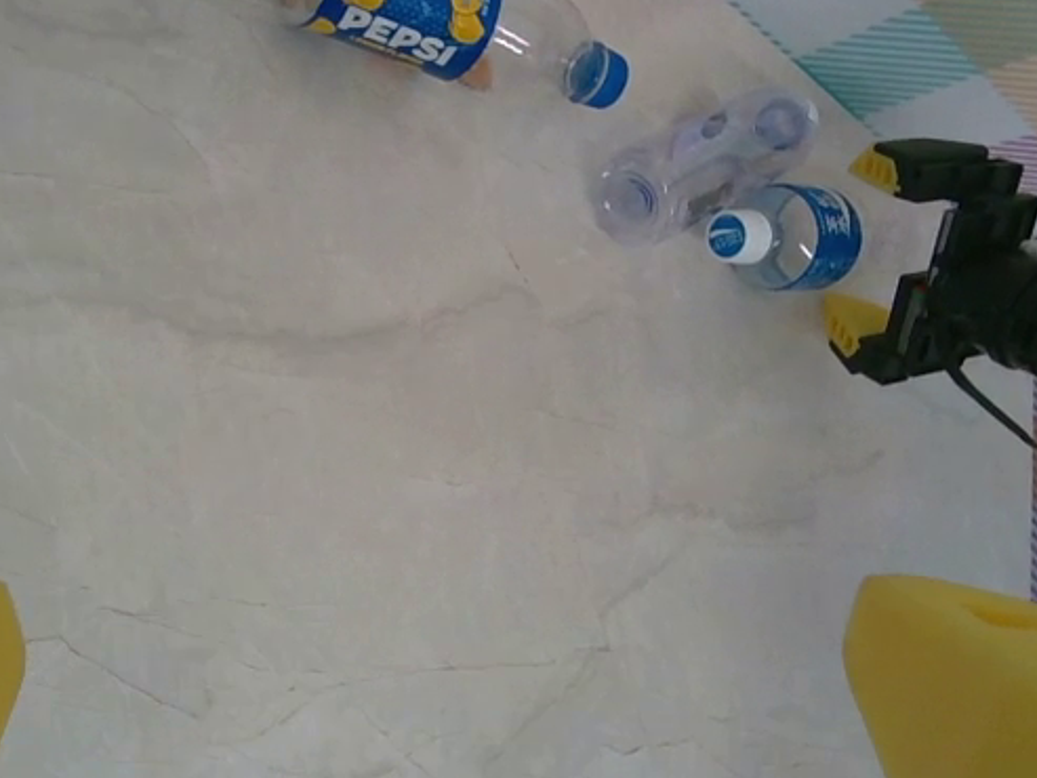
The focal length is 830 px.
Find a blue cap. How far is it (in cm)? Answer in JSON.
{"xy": [598, 74], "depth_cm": 41.2}
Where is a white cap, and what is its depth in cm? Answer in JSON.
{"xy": [739, 232], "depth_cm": 46.0}
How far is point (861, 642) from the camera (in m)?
0.091
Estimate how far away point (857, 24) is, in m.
0.572
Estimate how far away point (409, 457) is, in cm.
36.8
